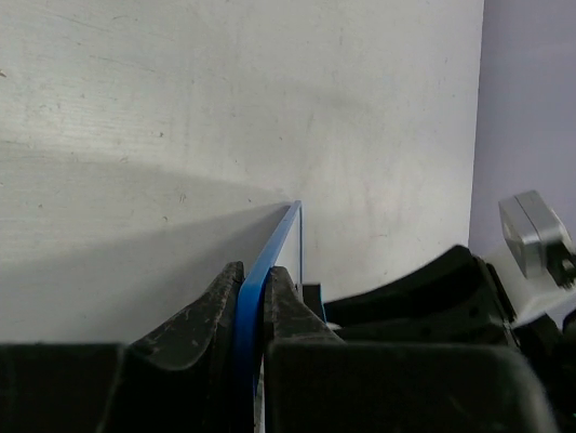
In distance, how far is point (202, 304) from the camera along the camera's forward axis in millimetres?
103

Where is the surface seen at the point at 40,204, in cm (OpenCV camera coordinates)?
(-13.3, -0.7, 22.2)

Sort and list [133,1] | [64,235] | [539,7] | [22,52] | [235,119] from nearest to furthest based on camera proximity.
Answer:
[22,52] < [64,235] < [133,1] < [235,119] < [539,7]

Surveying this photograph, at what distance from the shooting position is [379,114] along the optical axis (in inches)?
19.77

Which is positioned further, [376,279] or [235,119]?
[376,279]

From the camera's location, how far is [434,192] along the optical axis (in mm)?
651

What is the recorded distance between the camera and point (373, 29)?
476 millimetres

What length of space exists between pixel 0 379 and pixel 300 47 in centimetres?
38.7

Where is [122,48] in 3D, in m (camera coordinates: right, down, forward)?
(-0.099, -0.101, 0.252)

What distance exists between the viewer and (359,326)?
0.994 ft

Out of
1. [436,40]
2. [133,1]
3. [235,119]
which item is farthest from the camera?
[436,40]

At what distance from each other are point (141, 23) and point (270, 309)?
0.23 m

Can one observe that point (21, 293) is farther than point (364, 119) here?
No

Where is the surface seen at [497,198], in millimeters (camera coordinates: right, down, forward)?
(395, -33, 813)

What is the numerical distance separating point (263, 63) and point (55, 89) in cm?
17.1

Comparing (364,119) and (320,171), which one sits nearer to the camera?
(320,171)

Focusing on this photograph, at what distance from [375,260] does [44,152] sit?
0.39 metres

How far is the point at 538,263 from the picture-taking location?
0.26 meters

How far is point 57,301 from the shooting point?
0.23 m

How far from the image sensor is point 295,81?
38.0 centimetres

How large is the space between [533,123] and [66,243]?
79.6cm

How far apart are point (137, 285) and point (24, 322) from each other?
69 mm

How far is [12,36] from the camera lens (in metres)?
0.21
